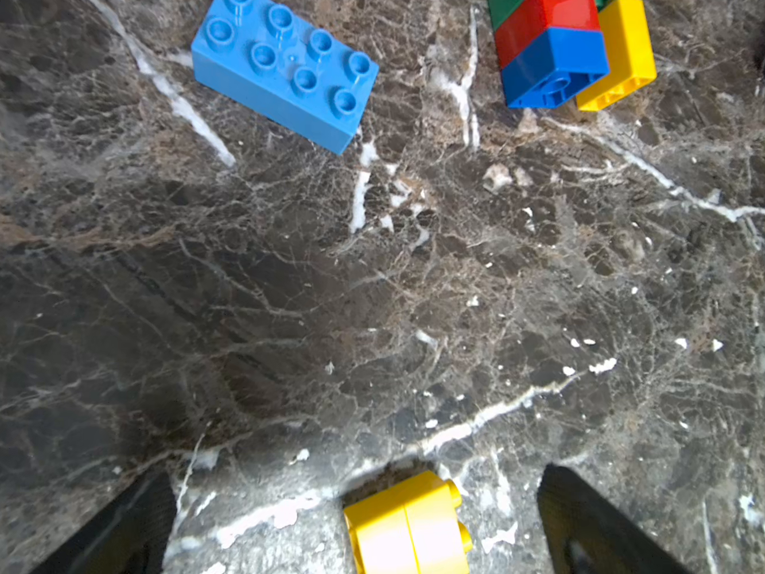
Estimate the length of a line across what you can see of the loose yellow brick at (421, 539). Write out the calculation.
Physical span ≈ 4.1 cm
Edge pixels: (356, 569), (460, 522)
Span in the image = √((460 − 356)² + (569 − 522)²) = 114 px
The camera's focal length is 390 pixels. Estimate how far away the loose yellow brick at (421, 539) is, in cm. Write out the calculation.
Distance = focal length × physical span / span in the image = 390 × 4.1 / 114 = 14.0 cm
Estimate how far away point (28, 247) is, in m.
0.128
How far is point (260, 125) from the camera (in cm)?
15.7
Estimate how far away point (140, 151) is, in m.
0.142
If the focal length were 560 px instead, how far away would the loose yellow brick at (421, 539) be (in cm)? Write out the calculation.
Distance = focal length × physical span / span in the image = 560 × 4.1 / 114 = 20.1 cm
